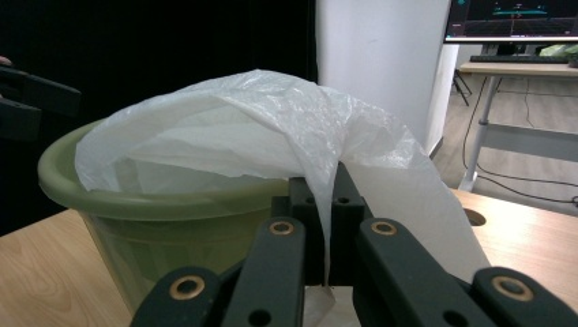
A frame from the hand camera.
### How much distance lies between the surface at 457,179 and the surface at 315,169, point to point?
2.03 m

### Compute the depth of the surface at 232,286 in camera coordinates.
0.06 m

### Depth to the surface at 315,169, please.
0.09 m

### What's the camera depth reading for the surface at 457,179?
1.83 m

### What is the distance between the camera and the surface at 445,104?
2.05 m

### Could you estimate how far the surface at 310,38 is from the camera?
1.53 m

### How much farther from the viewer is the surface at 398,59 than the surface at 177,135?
1.54 m

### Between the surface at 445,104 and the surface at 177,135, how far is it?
2.28 m

